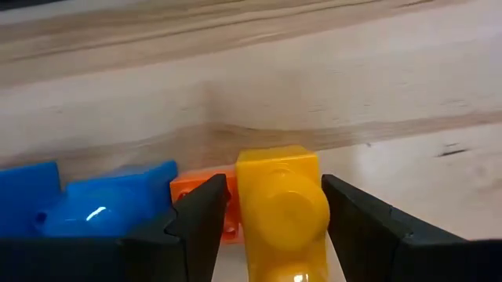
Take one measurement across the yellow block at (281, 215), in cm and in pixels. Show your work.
Real size ≈ 2.8 cm
Edge pixels: (242, 221), (328, 210)
Apparent size = √((328 - 242)² + (221 - 210)²) = 87 px
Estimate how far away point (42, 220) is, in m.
0.110
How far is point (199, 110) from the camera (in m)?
0.127
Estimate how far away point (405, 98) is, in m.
0.126
